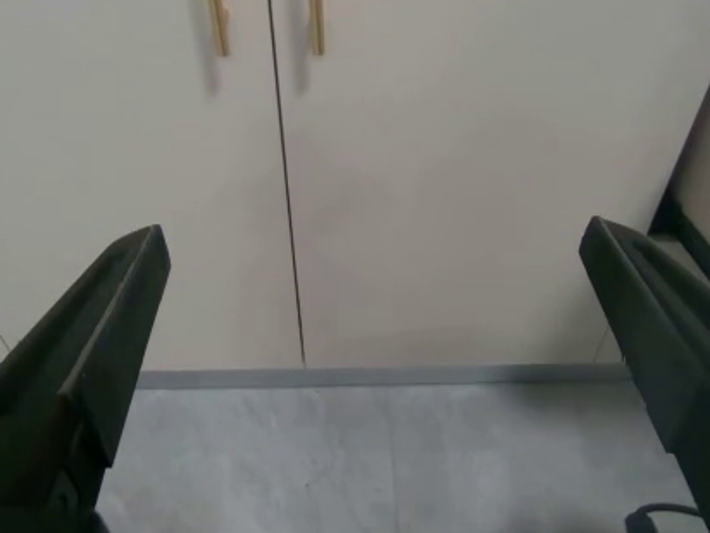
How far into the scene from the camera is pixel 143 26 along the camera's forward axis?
0.46 metres

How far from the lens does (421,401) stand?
2.775 ft

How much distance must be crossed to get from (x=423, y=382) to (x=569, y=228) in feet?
1.15

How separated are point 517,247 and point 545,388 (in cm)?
32.8

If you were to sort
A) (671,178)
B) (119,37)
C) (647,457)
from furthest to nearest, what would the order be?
1. (647,457)
2. (671,178)
3. (119,37)

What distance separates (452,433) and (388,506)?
141 mm

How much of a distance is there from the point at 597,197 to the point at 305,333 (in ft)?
1.22

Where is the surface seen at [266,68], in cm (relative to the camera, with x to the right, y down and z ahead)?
(-7.8, -17.4, 48.8)

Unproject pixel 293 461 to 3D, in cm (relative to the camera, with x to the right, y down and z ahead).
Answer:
(-8.6, 27.0, 77.9)

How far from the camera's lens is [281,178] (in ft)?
1.84

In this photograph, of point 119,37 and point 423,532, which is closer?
point 119,37

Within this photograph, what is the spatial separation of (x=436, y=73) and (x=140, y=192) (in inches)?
12.34

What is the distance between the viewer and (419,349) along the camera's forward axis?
741 millimetres

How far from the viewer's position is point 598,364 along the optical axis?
0.84 meters

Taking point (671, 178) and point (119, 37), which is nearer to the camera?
point (119, 37)

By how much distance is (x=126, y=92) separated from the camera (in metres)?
0.50

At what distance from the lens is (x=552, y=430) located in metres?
0.82

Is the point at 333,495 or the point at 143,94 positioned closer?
the point at 143,94

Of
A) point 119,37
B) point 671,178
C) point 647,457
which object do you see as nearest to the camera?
point 119,37

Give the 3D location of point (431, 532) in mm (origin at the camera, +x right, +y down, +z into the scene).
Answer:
(97, 338, 719)

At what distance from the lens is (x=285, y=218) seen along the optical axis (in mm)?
595

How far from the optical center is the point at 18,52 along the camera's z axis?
0.47 m

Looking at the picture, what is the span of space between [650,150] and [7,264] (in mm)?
696
